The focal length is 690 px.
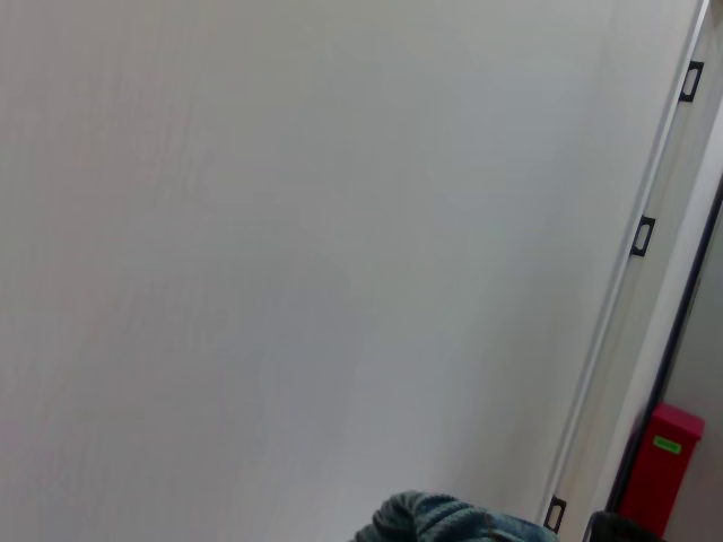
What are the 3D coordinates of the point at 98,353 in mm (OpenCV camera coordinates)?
(-119, 37, 325)

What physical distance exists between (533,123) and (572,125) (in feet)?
0.471

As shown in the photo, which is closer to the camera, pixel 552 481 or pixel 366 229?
pixel 366 229

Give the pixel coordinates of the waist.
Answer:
(445, 518)

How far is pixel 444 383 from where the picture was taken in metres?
0.744

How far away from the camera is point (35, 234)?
0.921 feet

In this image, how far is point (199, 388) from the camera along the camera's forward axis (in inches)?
15.48

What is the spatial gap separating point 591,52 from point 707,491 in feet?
8.598

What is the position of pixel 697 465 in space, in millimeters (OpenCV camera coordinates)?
(1422, 794, 2877)

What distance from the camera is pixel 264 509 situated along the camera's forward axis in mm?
495

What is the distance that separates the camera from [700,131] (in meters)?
2.065

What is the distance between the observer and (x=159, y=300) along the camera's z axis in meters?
0.348

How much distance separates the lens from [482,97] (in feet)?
1.990

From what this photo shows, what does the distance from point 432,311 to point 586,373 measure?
0.917m

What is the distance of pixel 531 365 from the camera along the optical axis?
104.3 cm

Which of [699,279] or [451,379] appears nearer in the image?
[451,379]

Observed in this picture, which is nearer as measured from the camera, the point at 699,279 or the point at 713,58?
the point at 713,58

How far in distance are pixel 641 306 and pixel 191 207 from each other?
205.9cm
